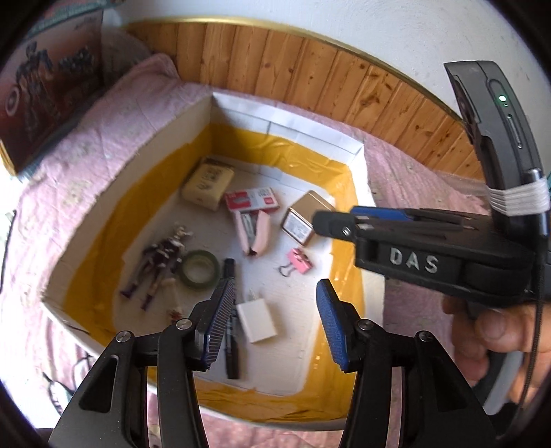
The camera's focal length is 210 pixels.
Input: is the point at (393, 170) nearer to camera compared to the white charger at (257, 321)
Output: nope
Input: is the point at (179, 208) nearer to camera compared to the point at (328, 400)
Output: nope
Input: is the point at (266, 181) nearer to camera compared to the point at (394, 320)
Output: nope
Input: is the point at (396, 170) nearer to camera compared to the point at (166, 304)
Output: nope
